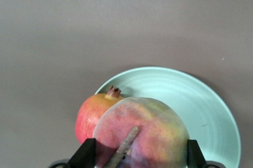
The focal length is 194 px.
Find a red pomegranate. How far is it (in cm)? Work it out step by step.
Position in the image: (89, 116)
Endpoints: (75, 134), (107, 95)
Span in the image = √((107 - 75)² + (134 - 95)²) = 50 px
Real span ≈ 6.4 cm
Distance from the camera = focal length · real span / span in the image = 194 · 6.4 / 50 = 24.8 cm
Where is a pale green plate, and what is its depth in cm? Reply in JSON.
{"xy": [204, 111], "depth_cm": 26.7}
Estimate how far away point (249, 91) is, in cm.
25.5
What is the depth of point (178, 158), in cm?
13.2
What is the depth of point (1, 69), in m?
0.34
